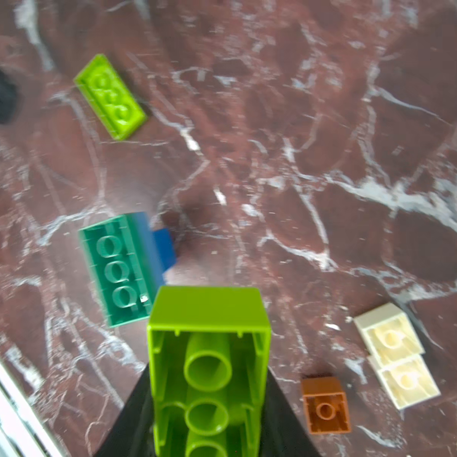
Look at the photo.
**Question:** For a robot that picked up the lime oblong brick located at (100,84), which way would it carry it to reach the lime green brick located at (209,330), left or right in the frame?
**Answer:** Right.

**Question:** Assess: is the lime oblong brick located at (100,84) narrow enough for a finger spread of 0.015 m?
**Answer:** No.

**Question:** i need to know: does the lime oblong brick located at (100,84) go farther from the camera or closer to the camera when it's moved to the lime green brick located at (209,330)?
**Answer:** Closer.

